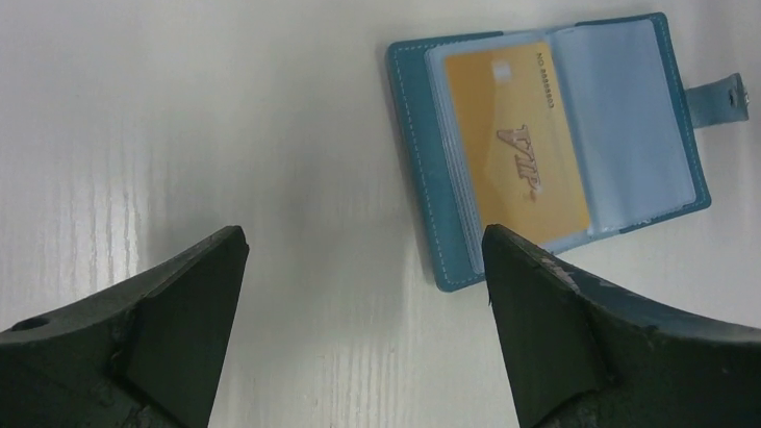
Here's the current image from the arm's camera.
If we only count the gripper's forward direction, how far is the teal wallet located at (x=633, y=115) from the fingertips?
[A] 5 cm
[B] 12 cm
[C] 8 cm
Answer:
C
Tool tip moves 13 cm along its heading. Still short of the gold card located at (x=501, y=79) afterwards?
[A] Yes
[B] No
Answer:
B
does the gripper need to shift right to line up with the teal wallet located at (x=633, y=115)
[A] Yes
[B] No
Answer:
A
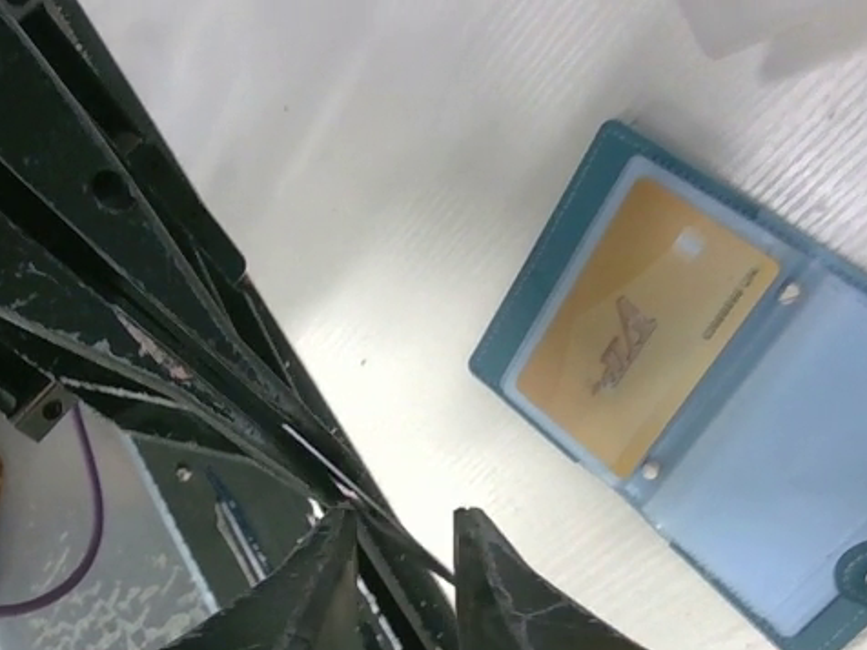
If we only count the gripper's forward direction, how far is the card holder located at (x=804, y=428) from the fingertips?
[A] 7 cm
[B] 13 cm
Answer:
A
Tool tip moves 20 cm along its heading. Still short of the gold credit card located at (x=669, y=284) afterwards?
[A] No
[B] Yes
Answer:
A
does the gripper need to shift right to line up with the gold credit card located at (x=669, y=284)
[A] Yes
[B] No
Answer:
A
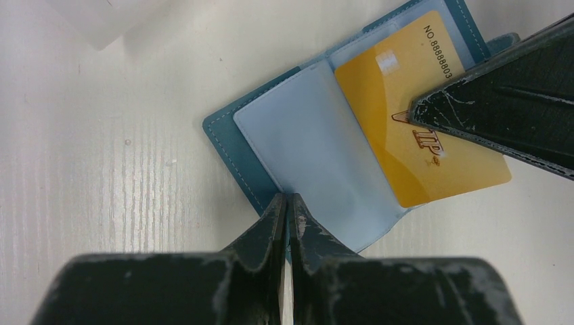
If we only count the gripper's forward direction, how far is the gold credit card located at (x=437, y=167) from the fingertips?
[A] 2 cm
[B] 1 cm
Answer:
B
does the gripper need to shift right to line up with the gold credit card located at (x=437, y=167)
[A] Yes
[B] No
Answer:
A
